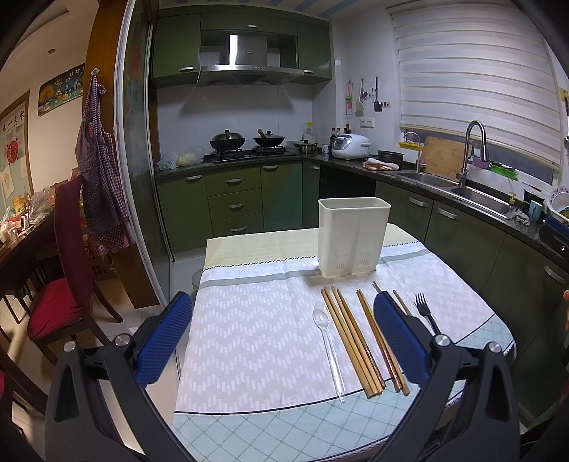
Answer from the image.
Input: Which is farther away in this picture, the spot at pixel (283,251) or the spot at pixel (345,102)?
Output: the spot at pixel (345,102)
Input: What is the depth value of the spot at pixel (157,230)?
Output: 1.473 m
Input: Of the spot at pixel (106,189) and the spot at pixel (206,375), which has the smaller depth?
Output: the spot at pixel (206,375)
